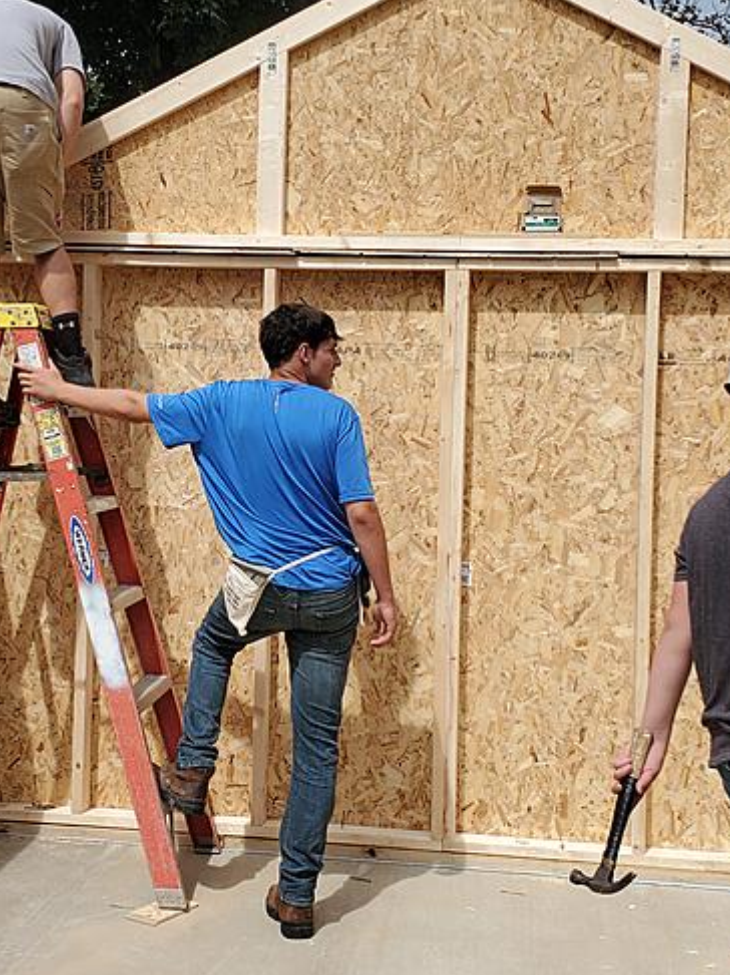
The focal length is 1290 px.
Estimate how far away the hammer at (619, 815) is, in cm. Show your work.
Edge pixels: (653, 737), (577, 886)
Actual size parallel to the image plane ≈ 37.3 cm
Apparent size = √((653 − 577)² + (886 − 737)²) = 167 px
Distance from the camera = focal length × actual size / apparent size = 1290 × 37.3 / 167 = 288.1 cm
